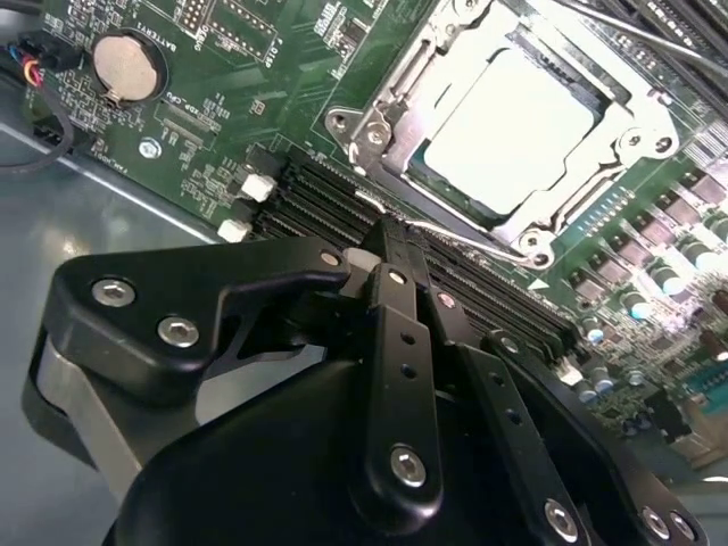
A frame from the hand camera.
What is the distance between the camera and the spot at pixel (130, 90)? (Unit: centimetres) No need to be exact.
approx. 15 cm
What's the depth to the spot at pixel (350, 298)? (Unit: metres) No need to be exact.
approx. 0.11 m
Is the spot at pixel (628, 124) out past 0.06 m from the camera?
yes
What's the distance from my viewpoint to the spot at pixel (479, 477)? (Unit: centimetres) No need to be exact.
approx. 7 cm
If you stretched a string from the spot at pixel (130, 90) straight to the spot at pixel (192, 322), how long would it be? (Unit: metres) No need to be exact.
approx. 0.11 m
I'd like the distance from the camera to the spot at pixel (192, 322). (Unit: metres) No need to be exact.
approx. 0.07 m
